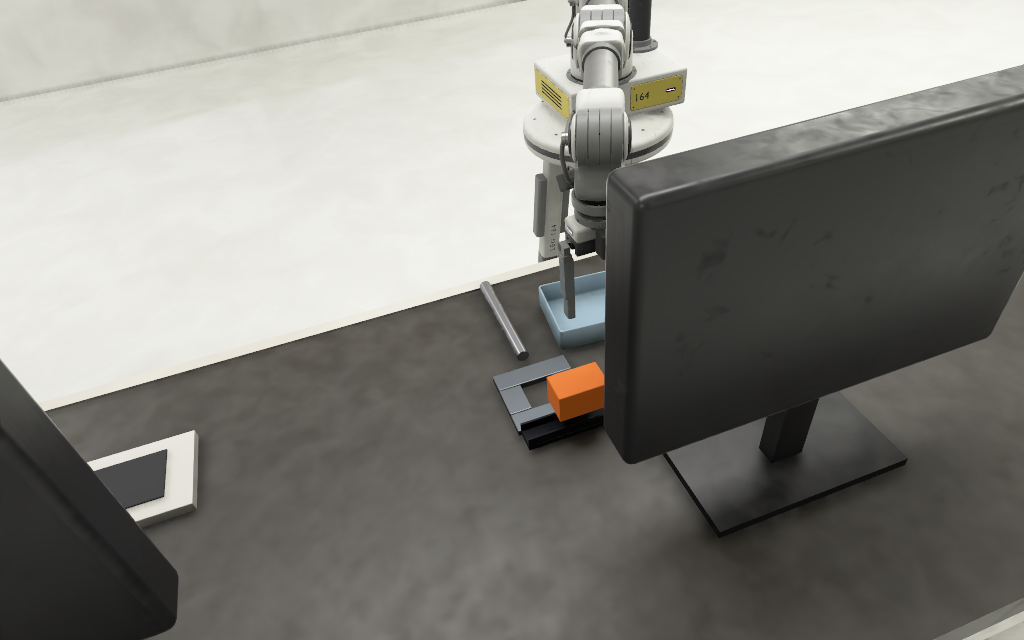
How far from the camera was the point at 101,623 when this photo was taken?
61.8 centimetres

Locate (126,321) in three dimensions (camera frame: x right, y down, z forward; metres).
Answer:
(-1.609, 0.006, 2.736)

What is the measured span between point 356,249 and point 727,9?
3.830m

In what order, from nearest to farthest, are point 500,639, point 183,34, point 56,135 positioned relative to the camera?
1. point 500,639
2. point 56,135
3. point 183,34

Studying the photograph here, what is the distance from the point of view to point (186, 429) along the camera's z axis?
1092 mm

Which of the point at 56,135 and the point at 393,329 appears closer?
the point at 393,329

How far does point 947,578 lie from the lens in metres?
0.800

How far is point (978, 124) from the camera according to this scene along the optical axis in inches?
24.02

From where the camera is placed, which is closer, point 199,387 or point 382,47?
point 199,387

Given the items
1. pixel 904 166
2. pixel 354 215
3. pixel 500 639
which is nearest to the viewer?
pixel 904 166

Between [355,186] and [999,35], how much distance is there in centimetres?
423.9

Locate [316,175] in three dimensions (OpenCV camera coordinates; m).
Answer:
(-1.070, -0.791, 3.587)

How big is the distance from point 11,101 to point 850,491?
6108 mm

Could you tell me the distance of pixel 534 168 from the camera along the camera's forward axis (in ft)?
11.284

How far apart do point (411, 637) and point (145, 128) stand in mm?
4482

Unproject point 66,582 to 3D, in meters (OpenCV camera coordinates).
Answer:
(-0.388, 0.228, 0.570)

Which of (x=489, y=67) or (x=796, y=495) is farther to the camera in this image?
(x=489, y=67)

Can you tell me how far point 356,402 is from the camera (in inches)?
43.53

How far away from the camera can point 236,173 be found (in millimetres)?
3688

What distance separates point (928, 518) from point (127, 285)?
3.103 m

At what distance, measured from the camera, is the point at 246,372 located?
46.65 inches

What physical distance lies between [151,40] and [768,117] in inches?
177.61

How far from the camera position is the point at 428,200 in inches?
129.17
